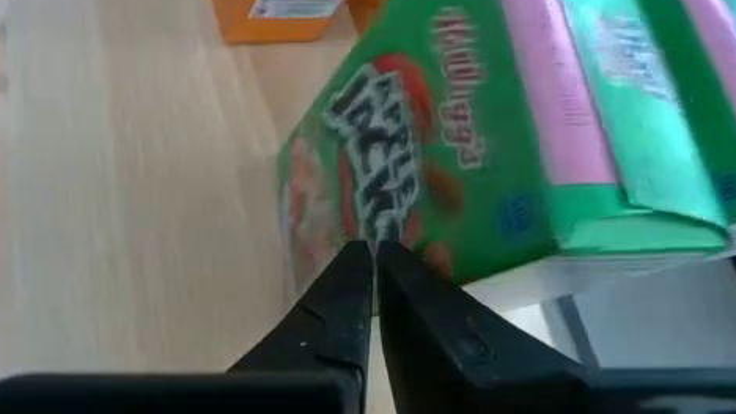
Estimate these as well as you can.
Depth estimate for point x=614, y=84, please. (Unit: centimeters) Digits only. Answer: 8.8
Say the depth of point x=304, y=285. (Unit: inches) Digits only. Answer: 6.7
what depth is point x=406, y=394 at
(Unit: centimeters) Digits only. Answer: 8.4
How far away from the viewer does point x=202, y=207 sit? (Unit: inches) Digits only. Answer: 6.8
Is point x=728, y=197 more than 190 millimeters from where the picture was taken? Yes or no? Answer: No.
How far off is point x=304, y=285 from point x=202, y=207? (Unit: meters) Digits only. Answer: 0.044
